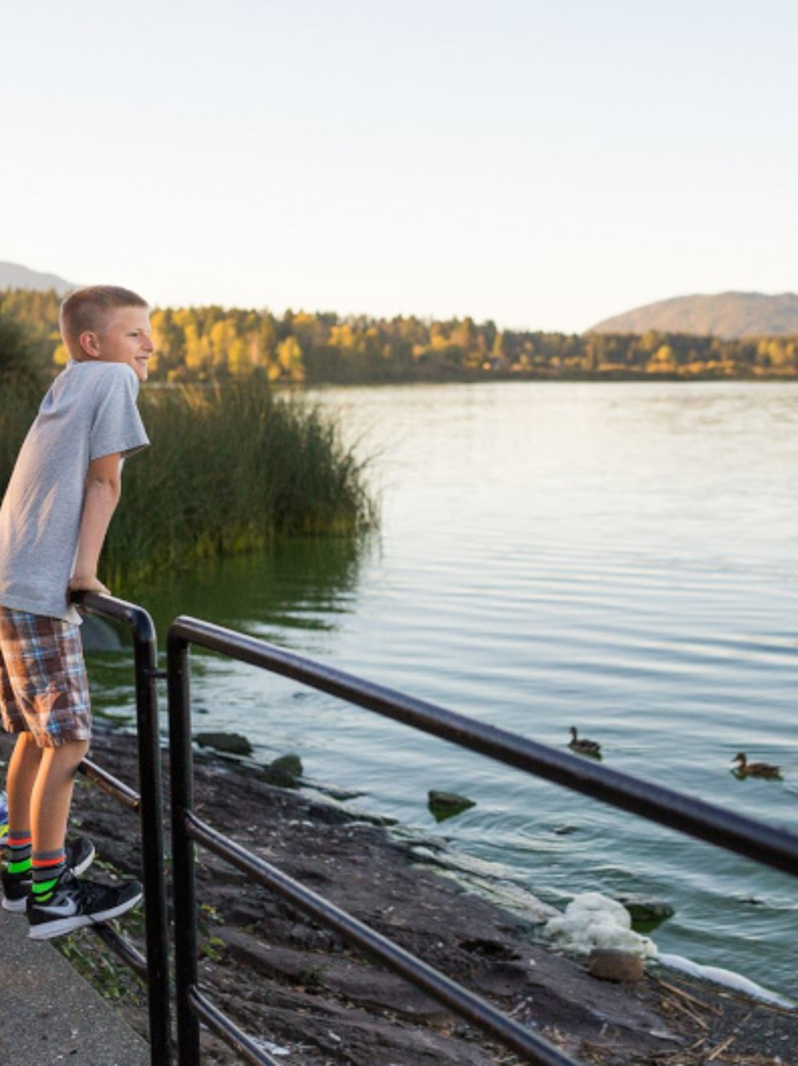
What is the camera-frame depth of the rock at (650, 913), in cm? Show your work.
Edges: (622, 907), (674, 909)
Real size parallel to the image plane: about 25.9 cm
Apparent size = sqrt((674 - 622)^2 + (909 - 907)^2) = 52 px
Focal length: about 1430 px
Depth = focal length * real size / apparent size = 1430 * 25.9 / 52 = 712.2 cm
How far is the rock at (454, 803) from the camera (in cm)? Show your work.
Edges: (427, 797), (476, 805)
Real size parallel to the image plane: about 31.3 cm
Apparent size = sqrt((476 - 427)^2 + (805 - 797)^2) = 50 px
Depth = focal length * real size / apparent size = 1430 * 31.3 / 50 = 895.2 cm
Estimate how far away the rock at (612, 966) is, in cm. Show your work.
Edges: (585, 962), (645, 969)
Real size parallel to the image plane: about 25.4 cm
Apparent size = sqrt((645 - 585)^2 + (969 - 962)^2) = 60 px
Depth = focal length * real size / apparent size = 1430 * 25.4 / 60 = 605.4 cm
